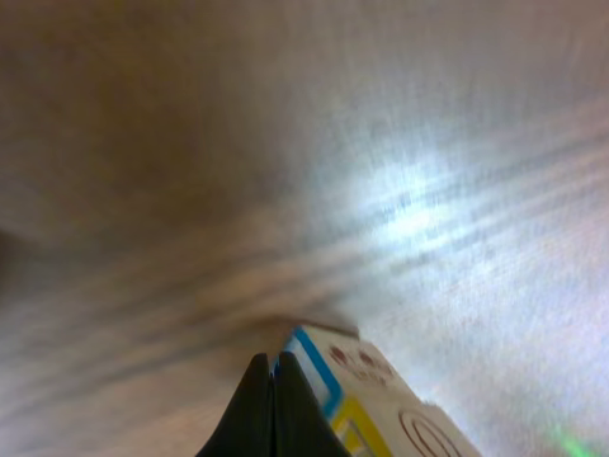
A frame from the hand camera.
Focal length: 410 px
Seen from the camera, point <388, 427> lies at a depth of 0.102 metres.
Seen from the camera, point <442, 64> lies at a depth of 0.121 metres.
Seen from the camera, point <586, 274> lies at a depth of 0.191 metres.
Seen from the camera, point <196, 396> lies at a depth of 0.123 metres.
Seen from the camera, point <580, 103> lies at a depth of 0.151 metres.
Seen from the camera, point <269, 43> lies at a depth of 0.098 metres.
